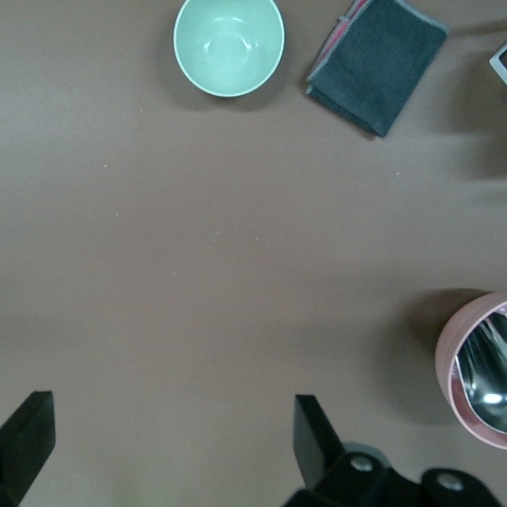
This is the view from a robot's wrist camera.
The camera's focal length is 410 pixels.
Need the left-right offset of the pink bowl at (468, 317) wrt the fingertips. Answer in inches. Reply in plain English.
Taken left-right from the claw, the pink bowl at (468, 317) is located 12.7 in to the right.
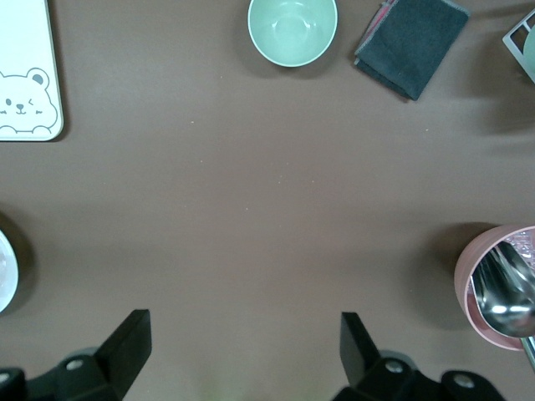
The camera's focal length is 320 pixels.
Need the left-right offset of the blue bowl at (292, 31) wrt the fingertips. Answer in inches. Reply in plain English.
Taken left-right from the claw, the blue bowl at (292, 31) is located 1.9 in to the right.
